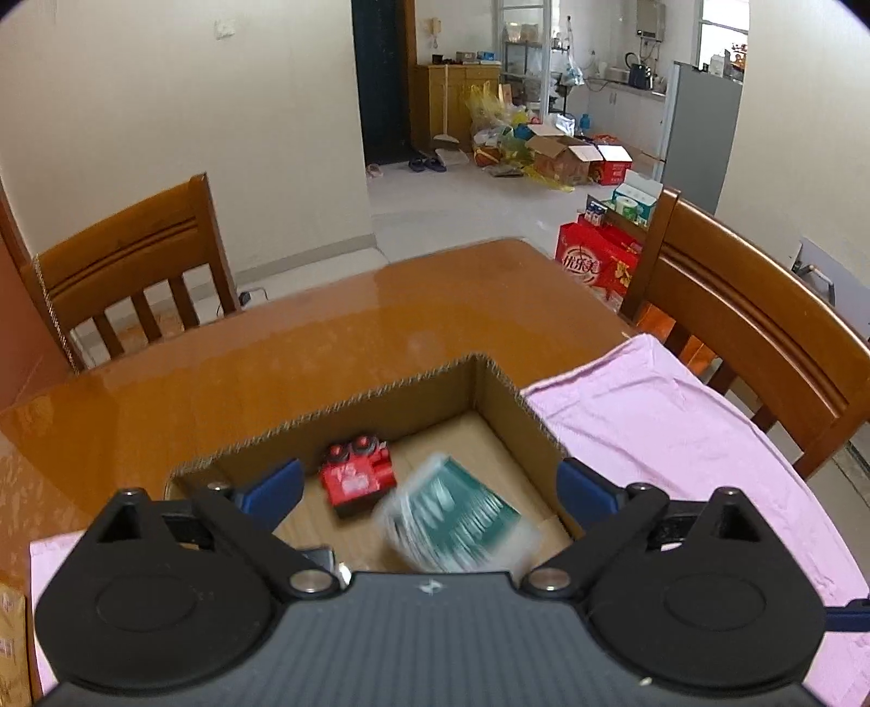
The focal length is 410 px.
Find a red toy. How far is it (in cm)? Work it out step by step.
Location: (356, 478)
Edge pixels: (322, 485), (390, 458)
Apparent size = sqrt((390 - 322)^2 + (485 - 458)^2) = 73 px
Actual size: about 5.1 cm
Depth = focal length * actual size / apparent size = 410 * 5.1 / 73 = 28.6 cm
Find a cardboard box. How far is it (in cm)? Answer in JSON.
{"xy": [383, 394], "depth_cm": 28.3}
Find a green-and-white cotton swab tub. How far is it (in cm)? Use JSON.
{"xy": [451, 522], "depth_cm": 21.0}
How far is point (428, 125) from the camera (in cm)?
318.2
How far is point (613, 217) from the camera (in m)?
1.526
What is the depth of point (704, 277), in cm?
42.3
